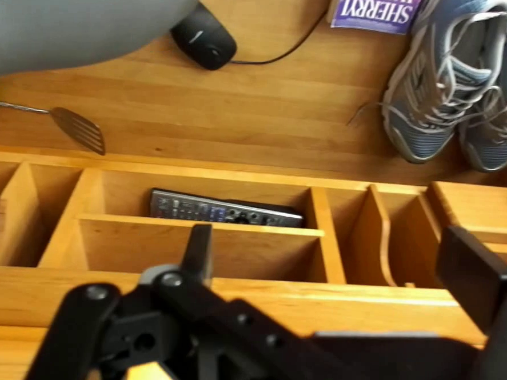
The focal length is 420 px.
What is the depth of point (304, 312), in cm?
32.5
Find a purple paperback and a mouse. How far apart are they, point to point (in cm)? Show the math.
Purple paperback: at (377, 8), depth ≈ 50.2 cm
Mouse: at (202, 37), depth ≈ 52.7 cm
Difference across the image ≈ 21.3 cm
Depth difference = 52.7 - 50.2 = 2.5 cm
Distance = √(difference across the image² + depth difference²) = √(21.3² + 2.5²) = 21.4 cm
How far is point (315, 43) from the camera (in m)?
0.567
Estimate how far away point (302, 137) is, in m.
0.668
